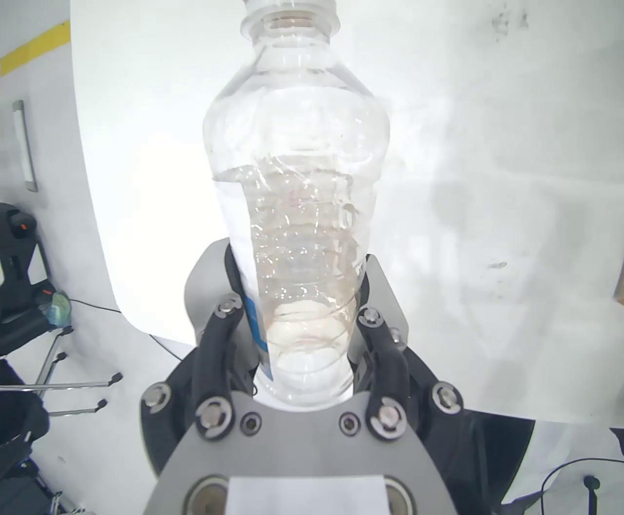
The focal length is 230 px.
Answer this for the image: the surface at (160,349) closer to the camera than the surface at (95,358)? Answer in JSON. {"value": true}
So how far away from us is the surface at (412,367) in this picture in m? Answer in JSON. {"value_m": 0.079}
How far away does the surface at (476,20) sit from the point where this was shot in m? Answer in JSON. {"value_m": 0.134}
